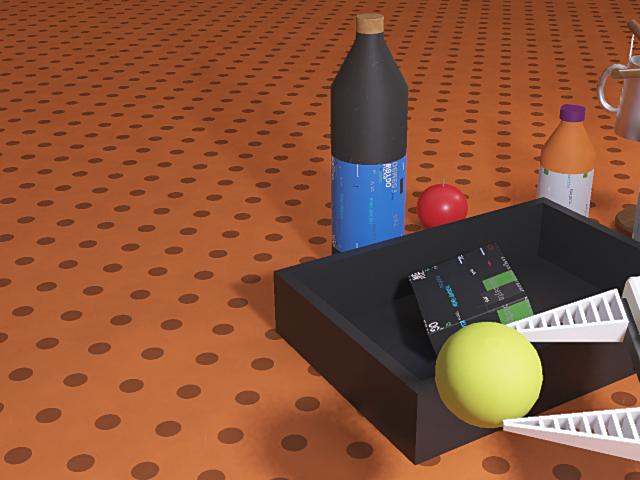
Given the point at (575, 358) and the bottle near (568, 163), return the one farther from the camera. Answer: The bottle near (568, 163).
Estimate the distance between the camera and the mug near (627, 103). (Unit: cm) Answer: ~122.8 centimetres.
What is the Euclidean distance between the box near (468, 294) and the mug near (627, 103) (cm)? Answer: ~47.3 centimetres.
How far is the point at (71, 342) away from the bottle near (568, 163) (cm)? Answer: ~61.7 centimetres.
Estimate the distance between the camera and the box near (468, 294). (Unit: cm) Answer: ~92.1 centimetres.
